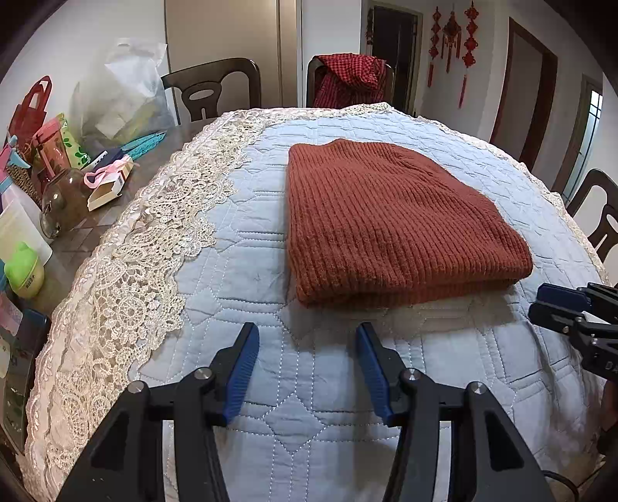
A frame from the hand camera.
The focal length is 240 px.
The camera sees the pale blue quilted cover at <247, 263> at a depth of 0.161 metres.
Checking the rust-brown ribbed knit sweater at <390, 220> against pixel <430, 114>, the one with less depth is the rust-brown ribbed knit sweater at <390, 220>.
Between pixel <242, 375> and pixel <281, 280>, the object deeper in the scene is pixel <281, 280>.
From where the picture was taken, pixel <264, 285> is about 0.149 metres away.
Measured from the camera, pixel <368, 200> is 0.147 metres away.
